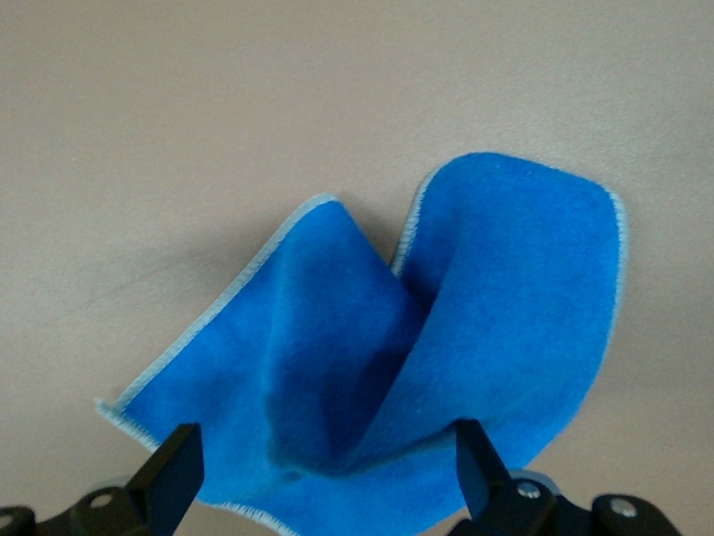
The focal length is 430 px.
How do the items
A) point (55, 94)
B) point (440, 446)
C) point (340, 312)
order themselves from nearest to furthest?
point (440, 446) < point (340, 312) < point (55, 94)

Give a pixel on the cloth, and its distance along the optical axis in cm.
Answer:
(446, 324), 15.2 cm

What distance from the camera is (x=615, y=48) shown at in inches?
6.74

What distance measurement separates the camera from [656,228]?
0.176 metres

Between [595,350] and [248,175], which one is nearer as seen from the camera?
[595,350]

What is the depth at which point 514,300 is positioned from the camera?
0.156 meters

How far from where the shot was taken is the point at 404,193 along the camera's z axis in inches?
7.43

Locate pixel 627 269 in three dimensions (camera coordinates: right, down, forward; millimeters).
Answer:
(112, 0, 180)

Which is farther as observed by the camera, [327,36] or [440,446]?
[327,36]

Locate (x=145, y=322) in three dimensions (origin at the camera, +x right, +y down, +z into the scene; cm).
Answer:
(-10.6, 2.6, 21.2)

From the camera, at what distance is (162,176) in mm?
203

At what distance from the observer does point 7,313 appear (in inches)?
8.77

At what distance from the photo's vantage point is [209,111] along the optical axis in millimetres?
196

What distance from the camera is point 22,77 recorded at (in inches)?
8.16

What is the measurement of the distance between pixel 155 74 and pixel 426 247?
148 mm

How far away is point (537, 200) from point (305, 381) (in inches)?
4.59

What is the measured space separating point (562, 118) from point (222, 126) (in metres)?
0.148

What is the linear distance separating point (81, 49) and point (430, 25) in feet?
0.532
